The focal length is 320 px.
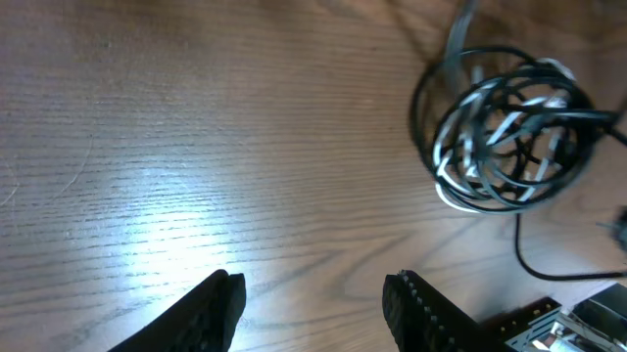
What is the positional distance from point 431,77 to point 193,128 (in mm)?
185

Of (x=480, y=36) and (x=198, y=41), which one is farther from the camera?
(x=480, y=36)

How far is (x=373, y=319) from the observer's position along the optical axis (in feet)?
1.101

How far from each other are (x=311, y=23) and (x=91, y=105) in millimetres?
129

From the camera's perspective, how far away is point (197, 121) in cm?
18.5

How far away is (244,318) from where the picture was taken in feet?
0.834

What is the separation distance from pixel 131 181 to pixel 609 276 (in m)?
0.914

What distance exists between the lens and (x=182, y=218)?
202 millimetres

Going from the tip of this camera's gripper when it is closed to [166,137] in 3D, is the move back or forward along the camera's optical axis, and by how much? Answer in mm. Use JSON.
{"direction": "forward", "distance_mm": 85}

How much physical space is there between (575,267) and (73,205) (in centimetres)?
72.8

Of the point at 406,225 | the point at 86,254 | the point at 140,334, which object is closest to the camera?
the point at 140,334

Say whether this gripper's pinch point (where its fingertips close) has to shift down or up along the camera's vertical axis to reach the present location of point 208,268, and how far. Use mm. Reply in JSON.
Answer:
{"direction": "down", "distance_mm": 31}

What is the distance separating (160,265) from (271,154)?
4.04 inches

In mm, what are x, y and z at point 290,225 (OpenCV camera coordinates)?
(-19, 37, 242)

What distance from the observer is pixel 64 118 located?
15.6 centimetres

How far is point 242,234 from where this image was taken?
226mm

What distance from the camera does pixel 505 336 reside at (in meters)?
0.466

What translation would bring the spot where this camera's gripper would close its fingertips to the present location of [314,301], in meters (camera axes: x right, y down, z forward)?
(0.000, 0.079, 0.189)

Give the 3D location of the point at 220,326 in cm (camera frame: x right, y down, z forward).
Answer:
(-2.6, 4.1, 8.7)

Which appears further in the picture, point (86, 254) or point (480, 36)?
point (480, 36)

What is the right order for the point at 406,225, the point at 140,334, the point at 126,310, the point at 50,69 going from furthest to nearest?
the point at 406,225 > the point at 126,310 > the point at 50,69 > the point at 140,334

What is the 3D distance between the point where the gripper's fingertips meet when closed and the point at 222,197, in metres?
0.131

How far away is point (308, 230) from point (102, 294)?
0.142 metres

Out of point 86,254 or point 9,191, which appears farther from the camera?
point 86,254

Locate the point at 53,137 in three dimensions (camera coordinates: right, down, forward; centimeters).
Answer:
(-13.1, -1.9, 15.7)

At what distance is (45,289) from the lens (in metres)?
0.180

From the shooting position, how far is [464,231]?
0.355m
